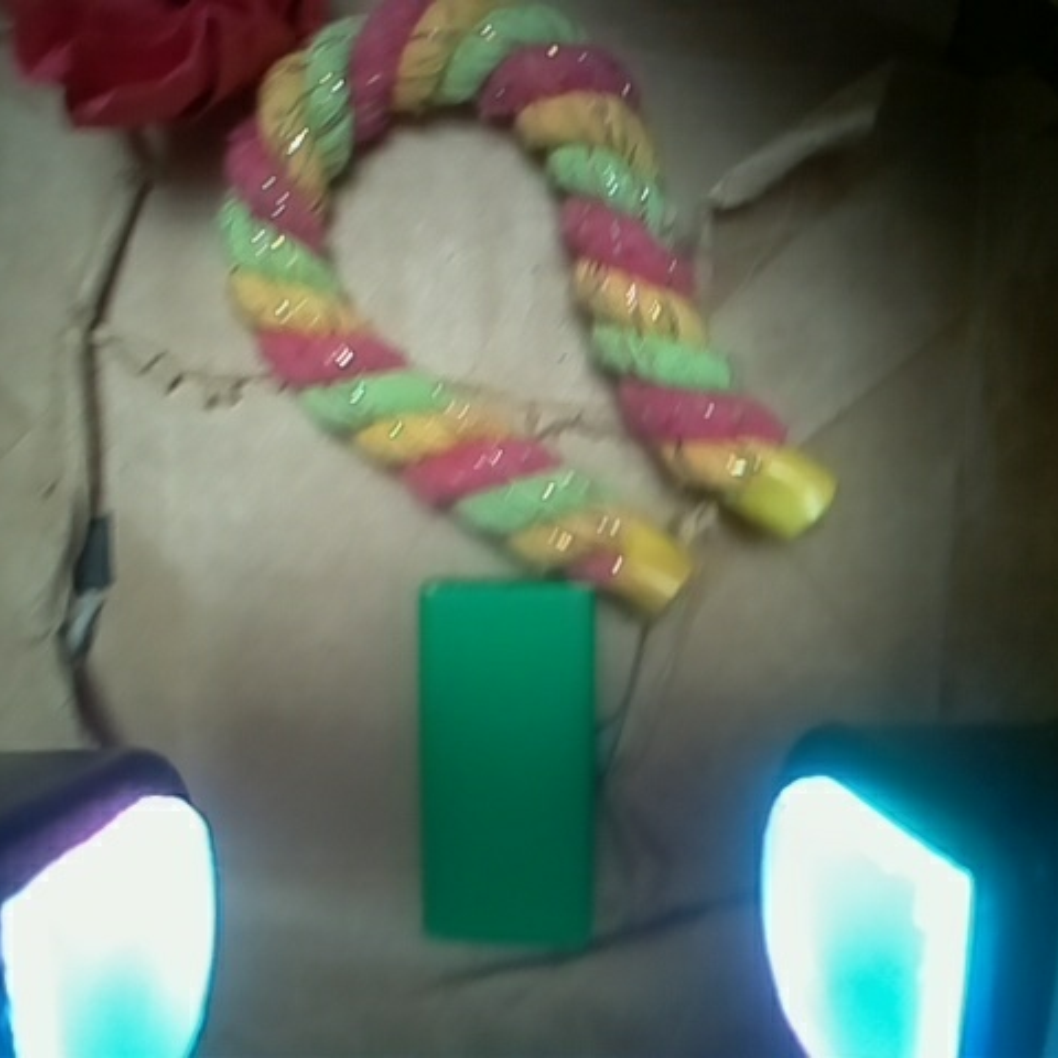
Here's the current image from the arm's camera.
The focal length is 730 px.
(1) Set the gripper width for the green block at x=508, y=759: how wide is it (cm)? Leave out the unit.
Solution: 2.9
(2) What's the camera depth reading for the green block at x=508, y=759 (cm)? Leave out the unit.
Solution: 11.9
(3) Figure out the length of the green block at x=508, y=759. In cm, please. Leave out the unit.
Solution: 6.1
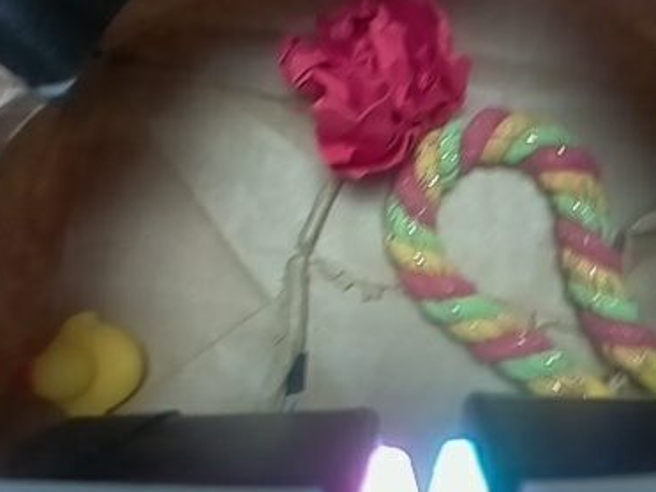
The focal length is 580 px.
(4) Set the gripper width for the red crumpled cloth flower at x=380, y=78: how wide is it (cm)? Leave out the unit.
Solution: 4.7
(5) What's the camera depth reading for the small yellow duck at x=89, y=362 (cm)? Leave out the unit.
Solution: 18.1
